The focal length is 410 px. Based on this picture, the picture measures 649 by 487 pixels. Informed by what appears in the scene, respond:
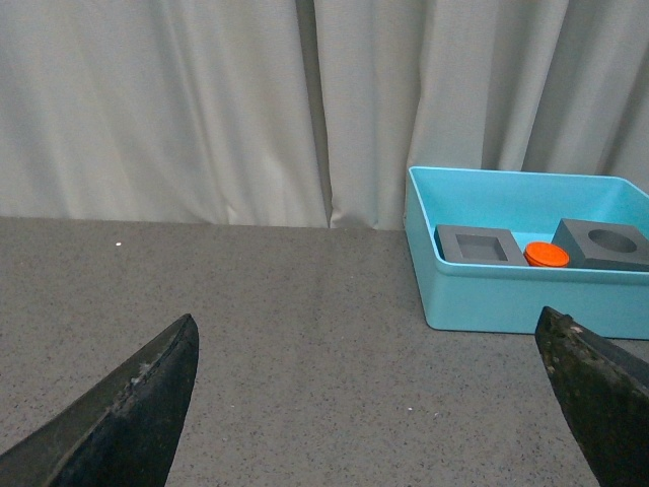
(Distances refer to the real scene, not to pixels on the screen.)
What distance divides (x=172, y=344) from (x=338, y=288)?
0.447 meters

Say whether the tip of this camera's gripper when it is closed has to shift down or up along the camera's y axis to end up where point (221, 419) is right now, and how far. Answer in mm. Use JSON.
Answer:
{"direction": "down", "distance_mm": 137}

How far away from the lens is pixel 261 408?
38.0cm

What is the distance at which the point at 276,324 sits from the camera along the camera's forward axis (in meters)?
0.471

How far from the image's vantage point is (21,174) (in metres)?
0.618

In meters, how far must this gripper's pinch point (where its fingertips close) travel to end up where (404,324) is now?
0.390

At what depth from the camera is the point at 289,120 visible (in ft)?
1.826

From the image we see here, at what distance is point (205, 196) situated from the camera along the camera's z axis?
63.2 cm

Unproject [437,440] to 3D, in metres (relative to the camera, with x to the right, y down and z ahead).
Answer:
(0.101, 0.169, 0.356)

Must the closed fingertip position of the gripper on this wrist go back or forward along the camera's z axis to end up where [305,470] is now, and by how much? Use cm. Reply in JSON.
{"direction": "forward", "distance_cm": 23.1}

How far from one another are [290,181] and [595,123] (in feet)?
1.460

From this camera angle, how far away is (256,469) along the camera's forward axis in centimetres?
33.3

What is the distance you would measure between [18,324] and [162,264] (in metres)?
0.175

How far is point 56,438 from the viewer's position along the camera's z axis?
61 millimetres

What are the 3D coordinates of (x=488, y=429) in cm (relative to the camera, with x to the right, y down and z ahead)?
(15.0, 16.4, 36.7)

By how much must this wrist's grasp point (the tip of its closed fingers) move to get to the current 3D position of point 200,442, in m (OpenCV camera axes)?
(-0.117, 0.149, 0.248)

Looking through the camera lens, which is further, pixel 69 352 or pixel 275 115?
pixel 275 115

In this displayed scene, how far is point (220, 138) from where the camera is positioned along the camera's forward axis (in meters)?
0.578

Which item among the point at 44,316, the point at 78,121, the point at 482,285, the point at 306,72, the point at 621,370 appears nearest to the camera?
the point at 621,370

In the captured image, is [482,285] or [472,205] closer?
[482,285]

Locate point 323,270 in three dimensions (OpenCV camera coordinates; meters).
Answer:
(0.001, 0.028, 0.560)

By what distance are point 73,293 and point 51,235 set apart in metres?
0.164

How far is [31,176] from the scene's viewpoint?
62.1cm

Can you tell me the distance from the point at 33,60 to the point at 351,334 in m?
0.542

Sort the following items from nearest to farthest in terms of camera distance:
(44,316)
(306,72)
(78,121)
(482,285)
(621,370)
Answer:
1. (621,370)
2. (482,285)
3. (44,316)
4. (306,72)
5. (78,121)

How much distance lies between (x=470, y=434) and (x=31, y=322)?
48.7 cm

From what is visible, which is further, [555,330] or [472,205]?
[472,205]
